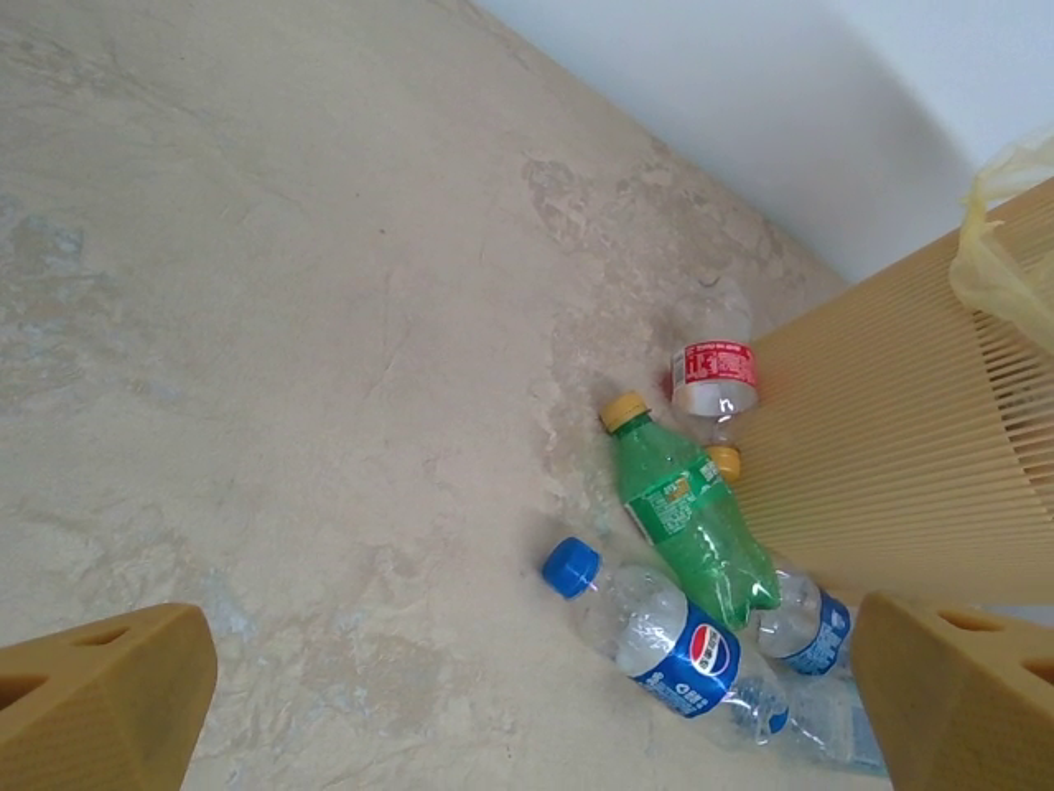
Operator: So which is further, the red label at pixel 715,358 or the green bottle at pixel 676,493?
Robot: the red label
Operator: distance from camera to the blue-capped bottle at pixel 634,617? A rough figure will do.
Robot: about 35 cm
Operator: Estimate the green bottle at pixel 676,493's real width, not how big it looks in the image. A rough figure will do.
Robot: about 6 cm
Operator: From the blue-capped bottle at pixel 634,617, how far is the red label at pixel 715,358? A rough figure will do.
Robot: about 20 cm
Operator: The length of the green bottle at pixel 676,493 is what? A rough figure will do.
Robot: about 16 cm
